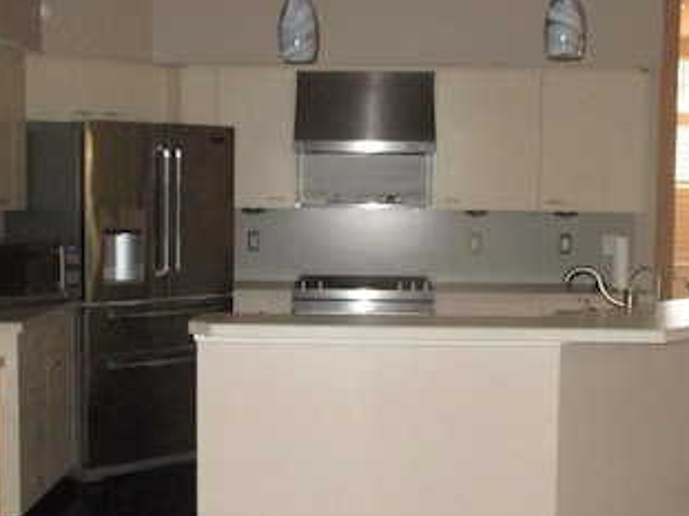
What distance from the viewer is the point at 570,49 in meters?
4.05

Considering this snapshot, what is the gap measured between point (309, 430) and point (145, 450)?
2.42 meters

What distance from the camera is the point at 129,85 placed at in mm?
6445

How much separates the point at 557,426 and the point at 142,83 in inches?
142

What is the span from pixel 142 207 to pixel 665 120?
3.85 metres

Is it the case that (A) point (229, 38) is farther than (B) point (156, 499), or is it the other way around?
(A) point (229, 38)

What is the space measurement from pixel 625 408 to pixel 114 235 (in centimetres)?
284

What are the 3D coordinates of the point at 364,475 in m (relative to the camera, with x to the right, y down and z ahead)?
(0.06, 0.70, 3.79)

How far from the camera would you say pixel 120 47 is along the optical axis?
6377 mm

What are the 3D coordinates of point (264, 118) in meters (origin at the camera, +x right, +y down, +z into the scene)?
(-0.45, -0.78, 6.66)

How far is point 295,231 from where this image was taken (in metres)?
7.10

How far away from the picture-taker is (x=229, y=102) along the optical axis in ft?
21.8

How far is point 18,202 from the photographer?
5.85 meters

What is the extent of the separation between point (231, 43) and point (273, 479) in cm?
341

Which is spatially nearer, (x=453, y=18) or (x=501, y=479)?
(x=501, y=479)

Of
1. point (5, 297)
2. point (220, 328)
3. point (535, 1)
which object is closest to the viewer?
point (220, 328)

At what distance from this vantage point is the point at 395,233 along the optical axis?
709 centimetres

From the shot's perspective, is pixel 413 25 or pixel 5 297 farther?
pixel 413 25

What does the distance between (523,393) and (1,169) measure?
9.85 ft

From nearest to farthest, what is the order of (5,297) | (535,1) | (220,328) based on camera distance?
(220,328), (5,297), (535,1)

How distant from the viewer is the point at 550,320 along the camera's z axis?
3.84 meters

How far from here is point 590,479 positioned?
390 centimetres

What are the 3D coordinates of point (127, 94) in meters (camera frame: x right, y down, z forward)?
(-1.18, -0.89, 6.43)
